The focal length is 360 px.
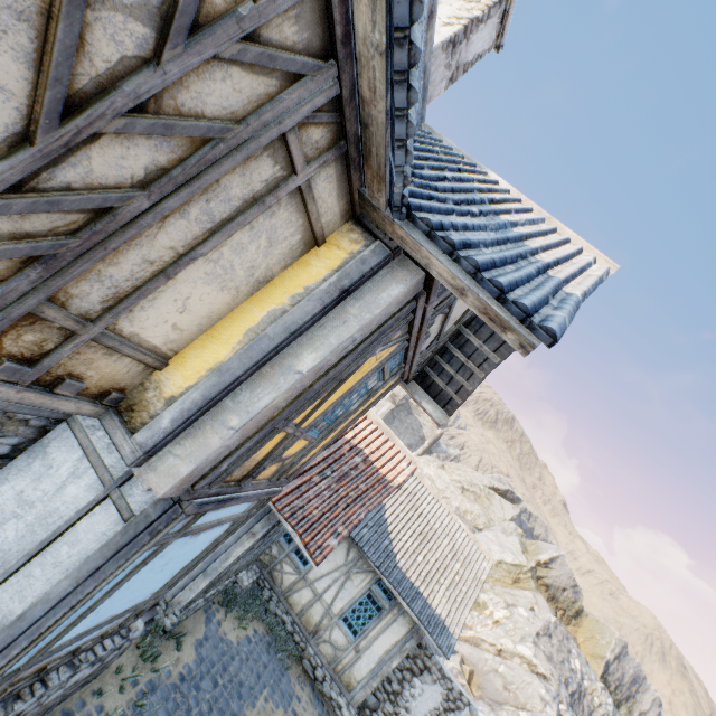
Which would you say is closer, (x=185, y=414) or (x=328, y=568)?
(x=185, y=414)

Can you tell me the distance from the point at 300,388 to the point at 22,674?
4154 mm

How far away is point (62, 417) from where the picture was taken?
11.7ft

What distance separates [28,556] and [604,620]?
86847mm

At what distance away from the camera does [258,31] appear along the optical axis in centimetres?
177

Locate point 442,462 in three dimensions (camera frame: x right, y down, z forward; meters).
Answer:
(10.64, 13.18, 45.09)

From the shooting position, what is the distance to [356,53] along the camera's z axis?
2037mm

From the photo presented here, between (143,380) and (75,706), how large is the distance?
5674 mm

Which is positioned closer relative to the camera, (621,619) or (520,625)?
(520,625)

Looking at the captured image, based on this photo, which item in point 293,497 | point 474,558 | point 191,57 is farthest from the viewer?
point 474,558

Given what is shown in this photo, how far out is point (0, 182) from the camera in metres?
1.50

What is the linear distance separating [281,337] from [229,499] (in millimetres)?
2161

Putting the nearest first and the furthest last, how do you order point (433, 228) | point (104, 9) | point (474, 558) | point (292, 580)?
point (104, 9) < point (433, 228) < point (292, 580) < point (474, 558)

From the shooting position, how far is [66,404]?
2.64m

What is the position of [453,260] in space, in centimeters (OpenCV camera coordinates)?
(76, -78, 284)

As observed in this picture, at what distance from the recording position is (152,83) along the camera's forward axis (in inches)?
62.9

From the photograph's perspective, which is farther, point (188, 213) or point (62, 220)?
point (188, 213)

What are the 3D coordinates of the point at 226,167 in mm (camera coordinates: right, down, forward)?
(-785, -1140, 2139)

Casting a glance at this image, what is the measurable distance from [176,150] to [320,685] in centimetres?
1368

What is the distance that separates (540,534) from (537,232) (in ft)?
176

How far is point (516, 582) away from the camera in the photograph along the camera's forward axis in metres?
29.4

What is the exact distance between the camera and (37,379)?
2.38m

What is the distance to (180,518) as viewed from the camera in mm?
3332
